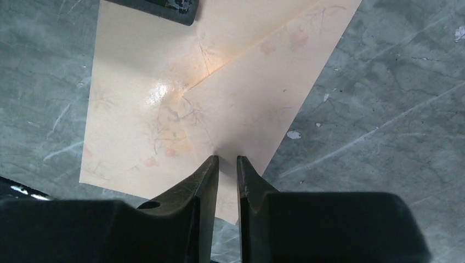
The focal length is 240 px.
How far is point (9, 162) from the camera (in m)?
0.155
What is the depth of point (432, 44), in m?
0.118
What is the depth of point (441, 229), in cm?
18.4
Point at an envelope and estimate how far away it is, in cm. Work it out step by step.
Location: (200, 87)
Endpoints: (90, 87), (297, 111)
Span in the image = √((297 − 90)² + (111 − 87)²) = 208 px
Real span ≈ 11.5 cm
Depth = focal length × real span / span in the image = 240 × 11.5 / 208 = 13.3 cm
